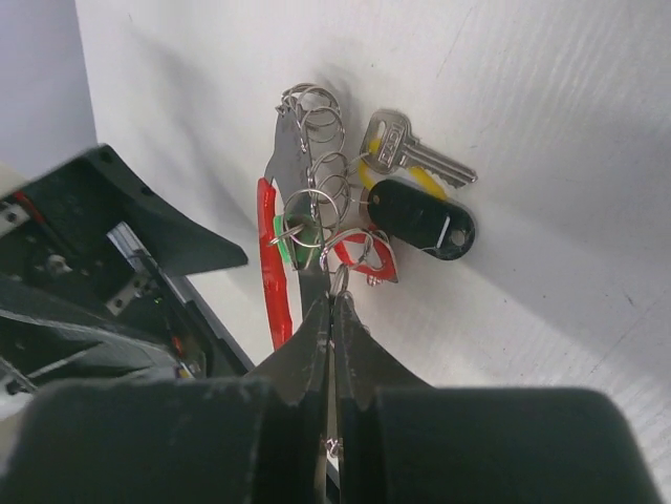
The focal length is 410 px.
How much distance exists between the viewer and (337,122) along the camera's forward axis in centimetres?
18.9

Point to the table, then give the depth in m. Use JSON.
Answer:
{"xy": [546, 126], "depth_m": 0.124}

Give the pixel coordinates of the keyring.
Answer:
(327, 174)

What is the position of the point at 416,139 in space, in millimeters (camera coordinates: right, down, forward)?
(32, -47, 162)

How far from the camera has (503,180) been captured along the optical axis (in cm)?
13.9

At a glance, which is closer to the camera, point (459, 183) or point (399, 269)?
point (459, 183)

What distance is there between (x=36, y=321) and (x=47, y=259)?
2.25 inches

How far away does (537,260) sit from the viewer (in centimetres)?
13.8

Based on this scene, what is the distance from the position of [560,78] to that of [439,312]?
9.8 centimetres

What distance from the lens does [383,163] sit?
0.581 ft

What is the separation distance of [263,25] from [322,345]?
18.9 cm

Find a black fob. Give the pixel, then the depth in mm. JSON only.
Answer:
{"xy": [420, 217], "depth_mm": 166}

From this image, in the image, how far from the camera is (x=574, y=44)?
0.11m

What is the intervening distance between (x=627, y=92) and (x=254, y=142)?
19.7 cm

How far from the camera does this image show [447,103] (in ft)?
0.48

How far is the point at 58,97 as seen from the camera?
1.796 feet

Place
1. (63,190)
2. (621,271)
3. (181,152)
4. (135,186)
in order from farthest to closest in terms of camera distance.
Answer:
(181,152), (135,186), (63,190), (621,271)

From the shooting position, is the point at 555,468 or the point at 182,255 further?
the point at 182,255

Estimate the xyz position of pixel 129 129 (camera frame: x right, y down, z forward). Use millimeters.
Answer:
(-222, -136, 434)

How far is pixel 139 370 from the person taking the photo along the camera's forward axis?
0.689 feet

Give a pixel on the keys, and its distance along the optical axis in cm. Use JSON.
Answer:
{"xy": [411, 154], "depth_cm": 16.5}
